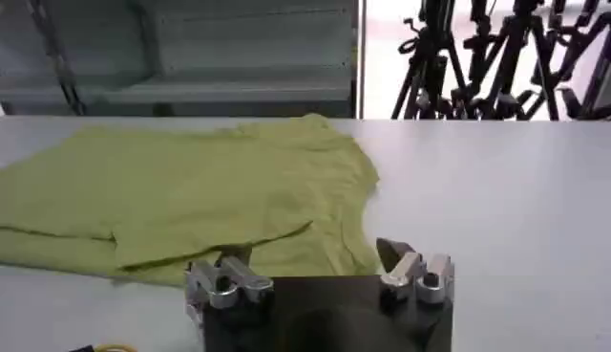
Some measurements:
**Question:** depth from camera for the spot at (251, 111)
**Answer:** 142.9 centimeters

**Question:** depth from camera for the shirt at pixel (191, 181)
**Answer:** 38.2 centimeters

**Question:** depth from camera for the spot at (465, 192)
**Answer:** 32.5 centimeters

